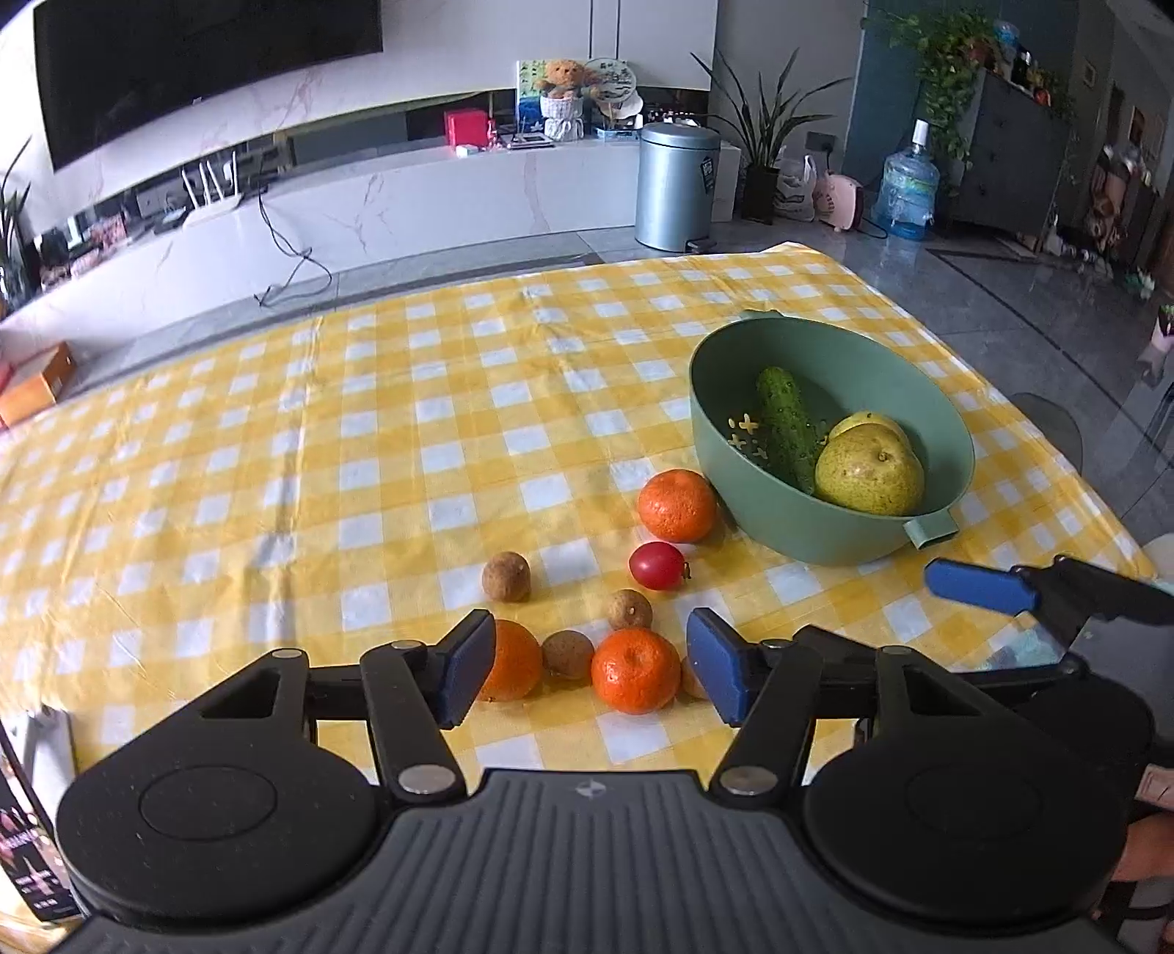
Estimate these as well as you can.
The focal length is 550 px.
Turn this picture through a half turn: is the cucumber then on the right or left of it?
Left.
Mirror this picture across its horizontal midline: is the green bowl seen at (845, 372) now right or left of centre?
Right.
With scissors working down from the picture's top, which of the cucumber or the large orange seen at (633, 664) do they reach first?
The cucumber.
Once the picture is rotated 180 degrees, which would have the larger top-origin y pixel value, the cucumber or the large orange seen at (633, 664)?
The cucumber.
